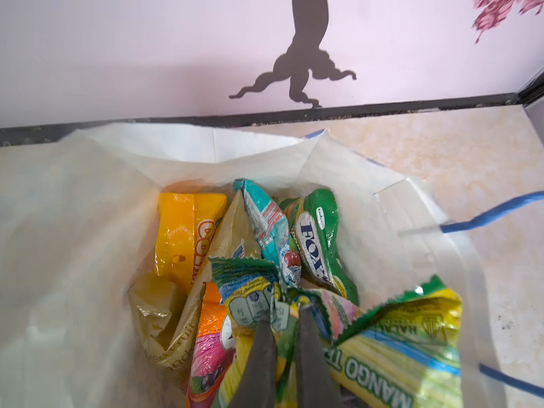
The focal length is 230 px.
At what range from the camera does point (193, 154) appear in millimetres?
156

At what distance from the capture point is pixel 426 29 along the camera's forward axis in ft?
1.20

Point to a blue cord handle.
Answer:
[517, 204]

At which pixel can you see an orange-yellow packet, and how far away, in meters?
[181, 226], 0.239 meters

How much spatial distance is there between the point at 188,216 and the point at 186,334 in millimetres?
100

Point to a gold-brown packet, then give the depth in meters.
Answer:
(160, 310), 0.218 meters

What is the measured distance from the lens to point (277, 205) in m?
0.32

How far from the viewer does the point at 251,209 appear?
288 mm

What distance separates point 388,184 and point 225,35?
1.035 feet

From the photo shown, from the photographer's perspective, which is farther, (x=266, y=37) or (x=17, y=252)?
(x=266, y=37)

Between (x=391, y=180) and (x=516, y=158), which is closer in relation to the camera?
(x=391, y=180)

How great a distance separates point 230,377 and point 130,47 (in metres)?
0.40

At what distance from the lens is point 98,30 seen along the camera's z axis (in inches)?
11.77

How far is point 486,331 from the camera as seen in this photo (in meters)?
0.12

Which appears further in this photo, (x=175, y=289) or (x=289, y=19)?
(x=289, y=19)

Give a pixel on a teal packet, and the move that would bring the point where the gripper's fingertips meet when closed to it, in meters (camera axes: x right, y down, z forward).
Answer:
(266, 218), offset (-0.009, -0.030, 0.191)

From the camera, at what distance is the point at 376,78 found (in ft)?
1.47

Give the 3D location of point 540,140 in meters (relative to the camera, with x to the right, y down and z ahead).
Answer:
(0.620, -0.136, 0.489)

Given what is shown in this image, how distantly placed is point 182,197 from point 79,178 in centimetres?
9.3

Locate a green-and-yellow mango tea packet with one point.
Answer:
(396,339)

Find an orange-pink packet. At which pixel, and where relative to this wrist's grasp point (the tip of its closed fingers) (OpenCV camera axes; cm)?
[207,349], offset (-5.8, 6.9, 10.6)

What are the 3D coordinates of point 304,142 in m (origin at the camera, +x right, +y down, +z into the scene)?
(0.022, -0.039, 0.151)

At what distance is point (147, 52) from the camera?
0.34 m
